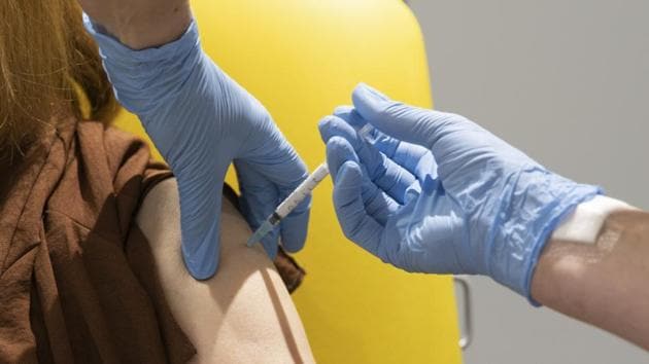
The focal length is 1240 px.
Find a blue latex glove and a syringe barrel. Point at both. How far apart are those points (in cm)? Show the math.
Blue latex glove: pixel (441, 191), depth ≈ 88.9 cm
Syringe barrel: pixel (302, 190), depth ≈ 93.9 cm
Difference across the image ≈ 10.0 cm
Depth difference = 93.9 - 88.9 = 5.0 cm
Straight-line distance = sqrt(difference across the image^2 + depth difference^2) = sqrt(10.0^2 + 5.0^2) = 11.2 cm
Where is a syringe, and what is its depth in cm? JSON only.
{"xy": [297, 196], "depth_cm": 94.2}
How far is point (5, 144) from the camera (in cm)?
96.6
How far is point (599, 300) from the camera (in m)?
0.765
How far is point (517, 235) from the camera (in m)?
0.809
